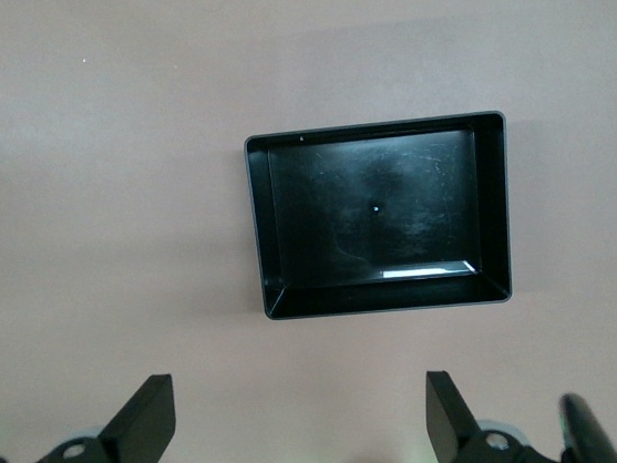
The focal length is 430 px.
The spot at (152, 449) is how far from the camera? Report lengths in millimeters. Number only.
134
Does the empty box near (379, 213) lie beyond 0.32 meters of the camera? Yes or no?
Yes
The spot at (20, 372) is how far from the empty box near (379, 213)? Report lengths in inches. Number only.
25.8
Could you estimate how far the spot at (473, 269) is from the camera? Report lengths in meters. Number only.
0.634
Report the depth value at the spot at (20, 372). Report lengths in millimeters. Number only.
742
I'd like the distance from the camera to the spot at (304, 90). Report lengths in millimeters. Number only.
614
